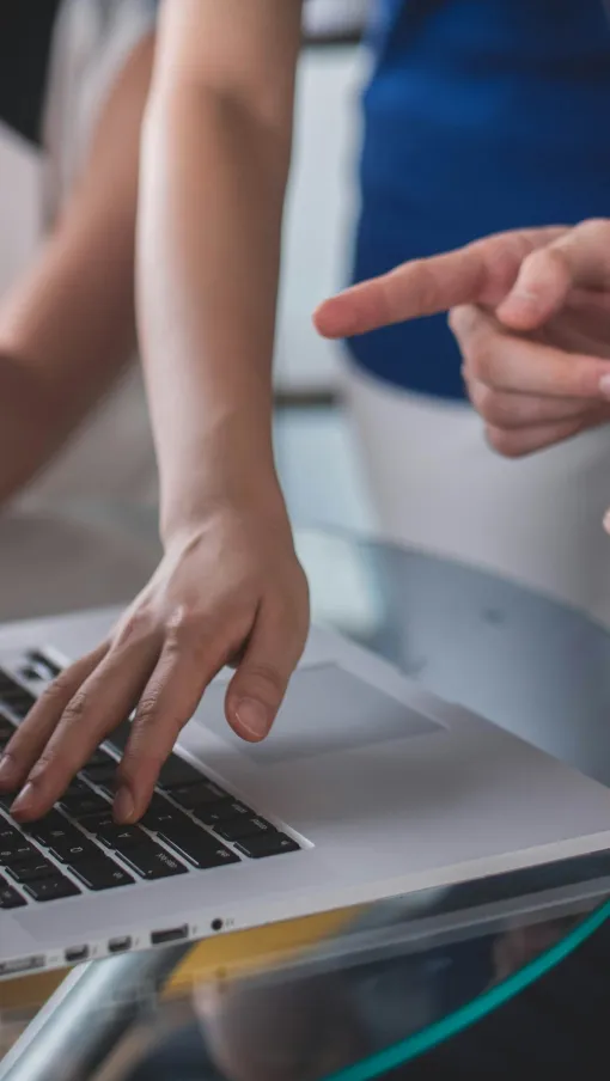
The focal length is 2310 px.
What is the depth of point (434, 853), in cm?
71.0
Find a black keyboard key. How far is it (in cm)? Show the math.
Position in the image: (199, 848)
Edge pixels: (159, 834), (238, 862)
Size in pixels = sqrt((238 - 159)**2 + (862 - 834)**2) = 84 px
Actual size ~ 2.6 cm
Distance from the camera = focal length * actual size / size in pixels = 2310 * 2.6 / 84 = 71.5 cm
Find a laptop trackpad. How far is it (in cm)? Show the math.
Position in the image: (322, 716)
Edge pixels: (202, 721), (437, 724)
Size in pixels = sqrt((437 - 202)**2 + (724 - 721)**2) = 235 px
Actual size ~ 8.3 cm
Distance from the camera = focal length * actual size / size in pixels = 2310 * 8.3 / 235 = 81.6 cm
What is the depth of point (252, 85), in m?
1.002
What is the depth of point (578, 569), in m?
1.141
